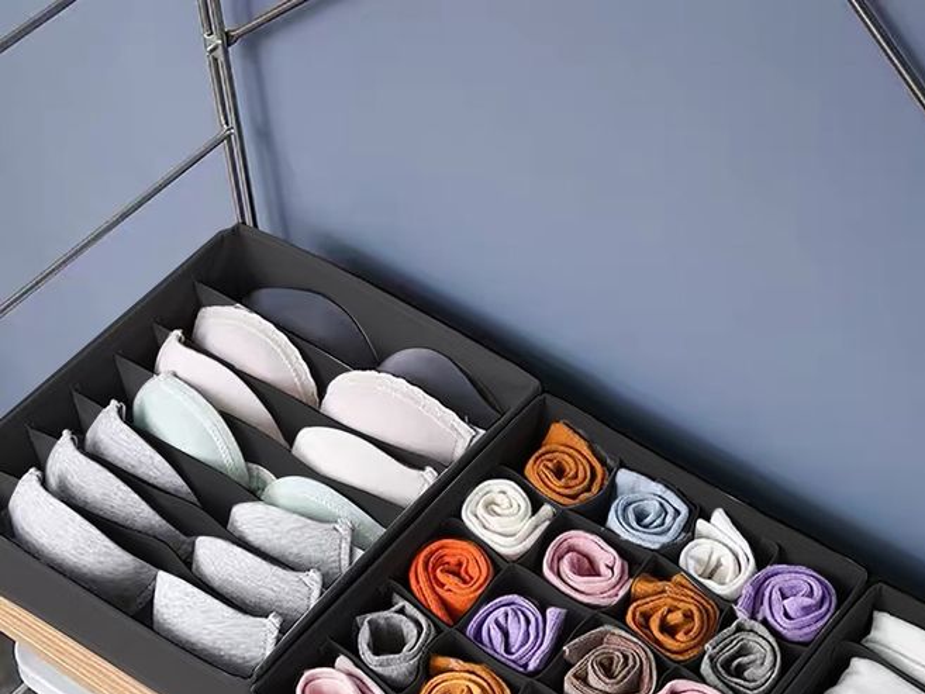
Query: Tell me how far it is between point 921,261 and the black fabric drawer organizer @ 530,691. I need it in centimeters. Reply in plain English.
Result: ~37 cm
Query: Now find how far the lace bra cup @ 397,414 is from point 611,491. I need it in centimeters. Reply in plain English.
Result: Around 16 cm, point to point.
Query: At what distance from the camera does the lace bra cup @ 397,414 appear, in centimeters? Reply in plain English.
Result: 173 cm.
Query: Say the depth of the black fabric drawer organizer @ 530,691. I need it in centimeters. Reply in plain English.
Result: Roughly 162 cm from the viewpoint.
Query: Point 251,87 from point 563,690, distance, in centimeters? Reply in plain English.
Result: Roughly 49 cm.
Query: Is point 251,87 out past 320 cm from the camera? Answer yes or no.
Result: no
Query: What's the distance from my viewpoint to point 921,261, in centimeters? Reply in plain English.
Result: That's 150 cm.
